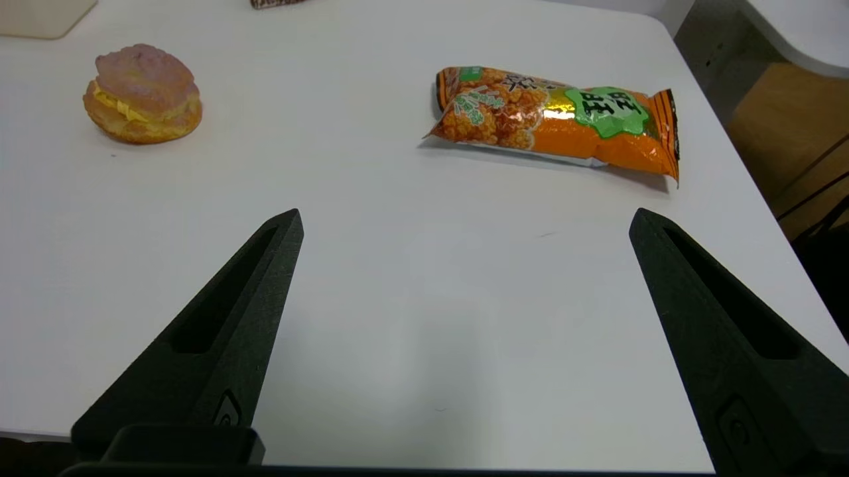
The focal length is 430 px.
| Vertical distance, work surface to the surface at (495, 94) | 4.5 cm |
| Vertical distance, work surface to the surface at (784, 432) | 18.2 cm |
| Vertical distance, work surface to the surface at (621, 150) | 3.0 cm |
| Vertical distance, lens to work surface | 24.5 cm |
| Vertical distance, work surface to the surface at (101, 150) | 0.0 cm |
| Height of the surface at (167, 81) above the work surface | 4.4 cm |
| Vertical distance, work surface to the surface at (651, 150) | 3.4 cm |
